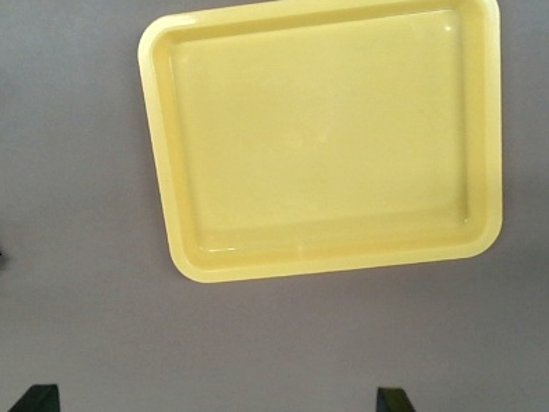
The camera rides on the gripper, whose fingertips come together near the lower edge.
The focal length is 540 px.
Q1. How far are the gripper fingertips from the yellow tray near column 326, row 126 in mm? Digits only.
A1. 407

